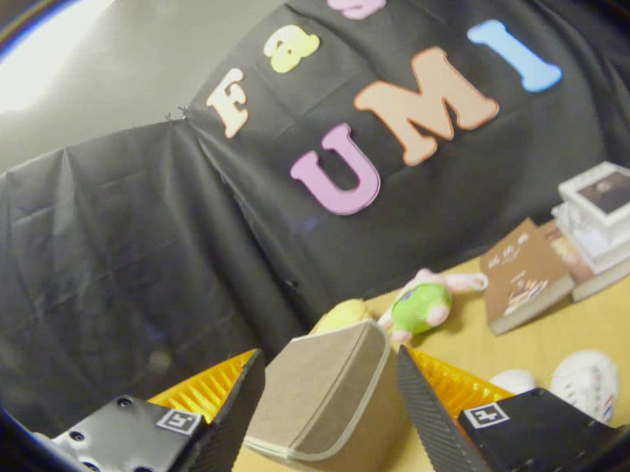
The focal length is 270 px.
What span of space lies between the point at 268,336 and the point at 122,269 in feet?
2.116

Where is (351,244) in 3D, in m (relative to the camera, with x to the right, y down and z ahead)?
(0.137, 0.037, 1.009)

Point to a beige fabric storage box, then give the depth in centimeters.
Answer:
(326, 410), 22.3 centimeters

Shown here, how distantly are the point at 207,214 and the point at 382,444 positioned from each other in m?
1.159

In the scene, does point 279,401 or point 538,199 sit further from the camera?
point 538,199

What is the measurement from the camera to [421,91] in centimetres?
65.4

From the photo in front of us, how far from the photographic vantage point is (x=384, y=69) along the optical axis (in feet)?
2.235

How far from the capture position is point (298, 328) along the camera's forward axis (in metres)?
1.069

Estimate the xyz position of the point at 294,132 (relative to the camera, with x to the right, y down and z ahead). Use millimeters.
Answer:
(-86, -464, 968)

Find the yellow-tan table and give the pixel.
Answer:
[627, 329]

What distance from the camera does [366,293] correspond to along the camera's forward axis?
104.4 cm

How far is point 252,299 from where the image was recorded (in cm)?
105.1

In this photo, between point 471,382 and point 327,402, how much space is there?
204 millimetres

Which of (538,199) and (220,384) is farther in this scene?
(538,199)

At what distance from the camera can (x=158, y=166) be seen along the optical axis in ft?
3.514

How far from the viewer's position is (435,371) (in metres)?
0.103

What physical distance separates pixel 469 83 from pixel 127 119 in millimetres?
2057

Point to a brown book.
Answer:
(522, 276)

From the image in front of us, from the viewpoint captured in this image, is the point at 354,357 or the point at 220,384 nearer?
the point at 220,384

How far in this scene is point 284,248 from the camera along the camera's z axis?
1141mm
